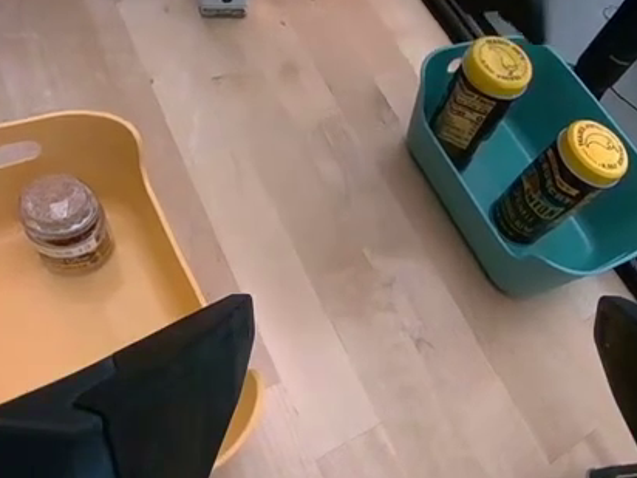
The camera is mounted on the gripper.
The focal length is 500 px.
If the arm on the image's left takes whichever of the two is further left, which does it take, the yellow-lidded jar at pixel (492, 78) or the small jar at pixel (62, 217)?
the small jar
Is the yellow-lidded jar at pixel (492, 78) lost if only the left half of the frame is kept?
yes
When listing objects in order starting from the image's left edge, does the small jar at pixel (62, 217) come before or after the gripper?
before
